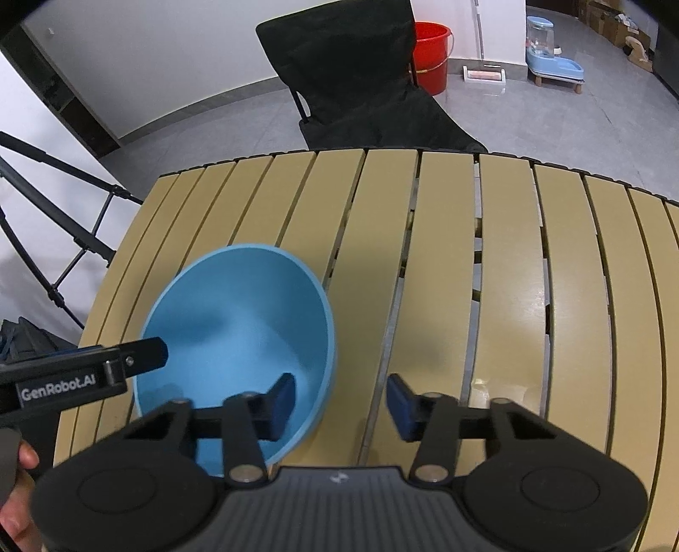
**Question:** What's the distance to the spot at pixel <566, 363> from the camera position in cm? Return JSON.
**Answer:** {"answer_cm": 18.0}

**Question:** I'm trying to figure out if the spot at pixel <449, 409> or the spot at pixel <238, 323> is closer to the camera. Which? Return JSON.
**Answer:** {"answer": "spot at pixel <449, 409>"}

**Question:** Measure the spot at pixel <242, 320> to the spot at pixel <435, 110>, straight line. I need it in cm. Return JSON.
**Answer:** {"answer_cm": 71.5}

